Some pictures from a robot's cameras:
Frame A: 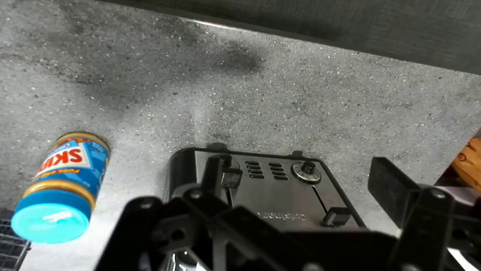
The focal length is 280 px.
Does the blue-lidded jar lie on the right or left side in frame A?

Left.

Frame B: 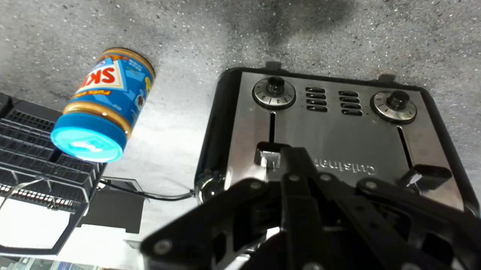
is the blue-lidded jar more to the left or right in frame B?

Left.

